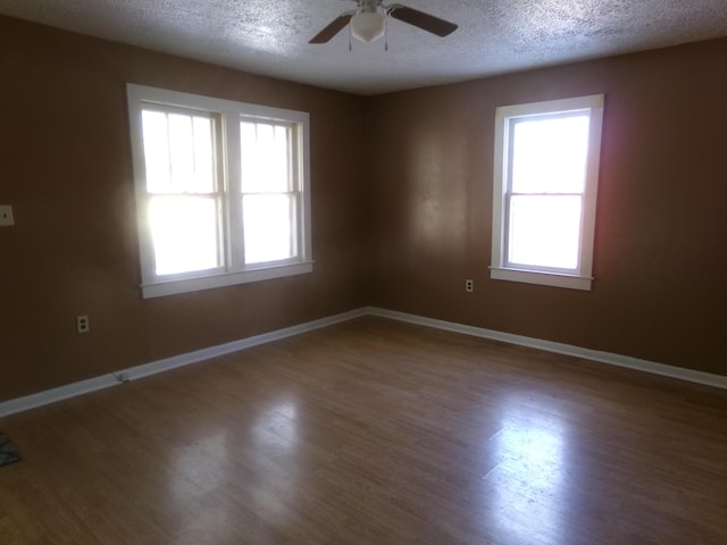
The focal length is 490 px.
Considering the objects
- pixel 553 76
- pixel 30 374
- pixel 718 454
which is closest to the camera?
pixel 718 454

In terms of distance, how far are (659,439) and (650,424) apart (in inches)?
8.2

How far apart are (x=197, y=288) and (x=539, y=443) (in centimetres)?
294

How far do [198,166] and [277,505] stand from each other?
2.92 m

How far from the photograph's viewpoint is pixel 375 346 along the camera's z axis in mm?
4711

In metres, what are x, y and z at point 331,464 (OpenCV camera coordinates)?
(-0.18, 1.05, 2.65)

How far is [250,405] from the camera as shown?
3.39 m

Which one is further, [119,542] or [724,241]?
[724,241]

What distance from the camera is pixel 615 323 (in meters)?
4.12

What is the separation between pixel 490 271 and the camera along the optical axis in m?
4.84

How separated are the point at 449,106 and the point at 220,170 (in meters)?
2.35

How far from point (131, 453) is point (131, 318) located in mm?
1343

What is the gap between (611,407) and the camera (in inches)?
132

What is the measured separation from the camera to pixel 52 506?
2.29 metres

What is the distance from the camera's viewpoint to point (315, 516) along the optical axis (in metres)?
2.23

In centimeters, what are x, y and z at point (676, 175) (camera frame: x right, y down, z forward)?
(239, -74, 371)

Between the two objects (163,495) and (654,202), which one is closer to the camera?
(163,495)

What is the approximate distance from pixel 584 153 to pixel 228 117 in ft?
10.1

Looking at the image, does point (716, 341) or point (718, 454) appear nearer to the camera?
point (718, 454)

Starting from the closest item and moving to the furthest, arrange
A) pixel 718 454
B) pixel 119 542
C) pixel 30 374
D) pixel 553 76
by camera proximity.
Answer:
1. pixel 119 542
2. pixel 718 454
3. pixel 30 374
4. pixel 553 76

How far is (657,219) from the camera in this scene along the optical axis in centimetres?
383

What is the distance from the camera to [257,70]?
434 centimetres

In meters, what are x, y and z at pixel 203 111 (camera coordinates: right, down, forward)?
(-1.36, -1.37, 4.14)
